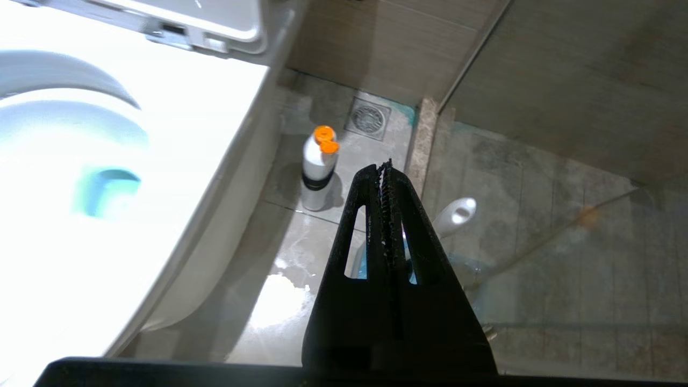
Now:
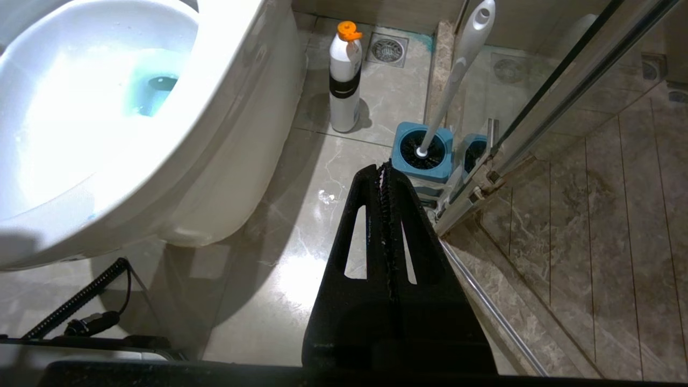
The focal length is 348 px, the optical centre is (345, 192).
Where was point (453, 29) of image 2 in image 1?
[436, 109]
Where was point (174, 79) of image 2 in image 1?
[128, 173]
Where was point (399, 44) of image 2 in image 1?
[381, 114]
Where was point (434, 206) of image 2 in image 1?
hidden
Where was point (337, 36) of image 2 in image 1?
[314, 140]
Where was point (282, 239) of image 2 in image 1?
[238, 328]
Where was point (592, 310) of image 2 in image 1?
out of view
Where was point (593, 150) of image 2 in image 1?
[557, 251]
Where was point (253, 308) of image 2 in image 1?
out of view
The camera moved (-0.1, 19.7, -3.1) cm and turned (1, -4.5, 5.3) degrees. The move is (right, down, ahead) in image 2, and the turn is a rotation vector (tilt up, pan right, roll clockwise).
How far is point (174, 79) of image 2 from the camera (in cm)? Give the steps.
In image 1: (128, 173)
Lens distortion: small
With the camera's turn undone = (128, 173) rotated by (-1, 4.5, -5.3) degrees = (164, 198)
Parallax in y = 198 - 79 = 119 px
Pixels from centre = 198 - 192 = 6 px
Depth = (focal length * move down - pixels from centre * move ahead) / parallax = (348 * 19.7 - 6 * (-3.1)) / 119 = (6855.6 - (-18.6)) / 119 = 6874.2 / 119 = 57.8 cm
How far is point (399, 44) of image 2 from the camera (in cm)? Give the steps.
In image 1: (381, 114)
Lens distortion: small
With the camera's turn undone = (381, 114) rotated by (-1, 4.5, -5.3) degrees = (402, 115)
Parallax in y = 115 - 44 = 71 px
Pixels from centre = 115 - 192 = -77 px
Depth = (focal length * move down - pixels from centre * move ahead) / parallax = (348 * 19.7 - (-77) * (-3.1)) / 71 = (6855.6 - 238.7) / 71 = 6616.9 / 71 = 93.2 cm
